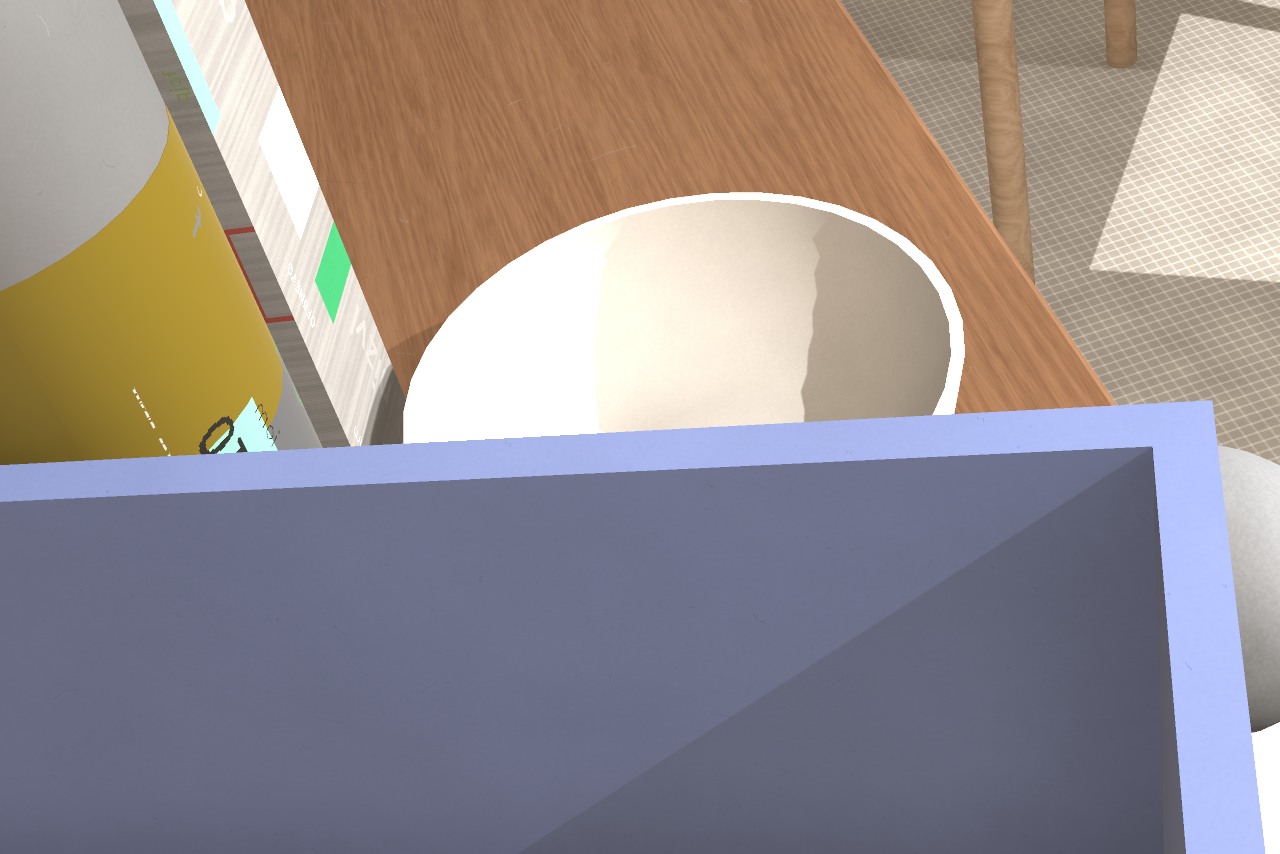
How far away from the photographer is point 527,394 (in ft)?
1.513

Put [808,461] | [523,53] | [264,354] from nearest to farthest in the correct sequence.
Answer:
[808,461] < [264,354] < [523,53]

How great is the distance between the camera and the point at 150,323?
0.321 meters

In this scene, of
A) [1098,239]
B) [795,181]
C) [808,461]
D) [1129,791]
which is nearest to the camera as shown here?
[808,461]

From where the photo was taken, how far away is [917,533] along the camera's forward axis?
11.12 inches

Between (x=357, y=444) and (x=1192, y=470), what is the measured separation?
224mm

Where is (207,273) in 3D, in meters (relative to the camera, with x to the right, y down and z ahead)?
(-0.079, -0.028, 0.333)

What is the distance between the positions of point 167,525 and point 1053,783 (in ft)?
0.524

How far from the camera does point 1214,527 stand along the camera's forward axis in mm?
250

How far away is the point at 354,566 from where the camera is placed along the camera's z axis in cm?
30.7

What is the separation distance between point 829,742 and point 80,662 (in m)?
0.138

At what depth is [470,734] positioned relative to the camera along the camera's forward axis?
337mm

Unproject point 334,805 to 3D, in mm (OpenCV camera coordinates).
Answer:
(-60, 75, 361)

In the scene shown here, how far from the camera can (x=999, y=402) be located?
45.1 cm

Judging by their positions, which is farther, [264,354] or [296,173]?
[296,173]

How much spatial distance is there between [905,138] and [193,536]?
0.295m

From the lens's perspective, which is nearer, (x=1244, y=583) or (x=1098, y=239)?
(x=1244, y=583)

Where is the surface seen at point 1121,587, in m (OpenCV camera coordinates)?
(0.075, 0.025, 0.285)

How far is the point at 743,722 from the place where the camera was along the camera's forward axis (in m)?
0.323

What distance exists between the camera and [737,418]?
45.6 centimetres

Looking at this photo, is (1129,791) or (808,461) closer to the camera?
(808,461)

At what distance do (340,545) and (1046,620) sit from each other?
0.116m

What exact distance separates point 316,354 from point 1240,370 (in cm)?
112.8
